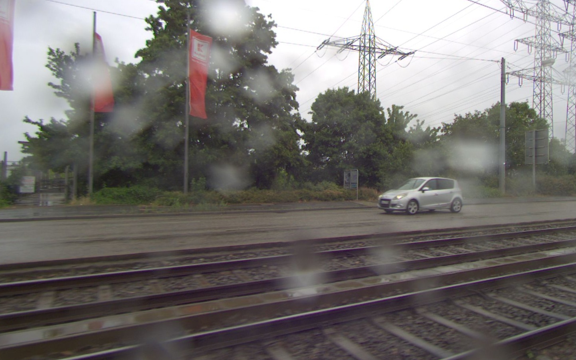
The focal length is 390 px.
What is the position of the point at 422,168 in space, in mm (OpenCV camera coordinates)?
(9829, -825, 28119)

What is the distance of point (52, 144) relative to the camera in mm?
24783

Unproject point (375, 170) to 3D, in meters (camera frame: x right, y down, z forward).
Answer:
(7.28, -0.72, 32.00)

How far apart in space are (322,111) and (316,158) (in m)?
5.70

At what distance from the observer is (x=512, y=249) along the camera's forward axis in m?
8.26

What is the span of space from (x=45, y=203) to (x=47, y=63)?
8025 mm

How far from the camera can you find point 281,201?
2259 centimetres

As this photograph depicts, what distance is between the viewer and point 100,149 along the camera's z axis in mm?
25724

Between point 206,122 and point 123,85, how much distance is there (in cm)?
595

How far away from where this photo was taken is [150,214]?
1670cm

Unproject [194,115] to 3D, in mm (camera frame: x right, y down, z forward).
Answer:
(-5609, -3748, 24378)

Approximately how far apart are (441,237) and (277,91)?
64.3 feet

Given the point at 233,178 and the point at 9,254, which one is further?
the point at 233,178

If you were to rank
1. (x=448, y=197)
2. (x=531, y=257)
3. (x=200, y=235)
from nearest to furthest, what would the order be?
(x=531, y=257) → (x=200, y=235) → (x=448, y=197)

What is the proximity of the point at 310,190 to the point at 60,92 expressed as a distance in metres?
16.0

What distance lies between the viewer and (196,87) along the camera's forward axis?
71.4ft

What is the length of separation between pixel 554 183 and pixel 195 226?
120 feet

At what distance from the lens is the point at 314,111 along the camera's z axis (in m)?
31.2

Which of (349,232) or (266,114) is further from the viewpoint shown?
(266,114)

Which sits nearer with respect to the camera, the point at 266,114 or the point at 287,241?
the point at 287,241

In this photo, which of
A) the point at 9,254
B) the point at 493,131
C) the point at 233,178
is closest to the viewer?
the point at 9,254

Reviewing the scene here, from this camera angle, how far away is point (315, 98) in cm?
3174

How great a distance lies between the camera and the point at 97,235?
10439 millimetres
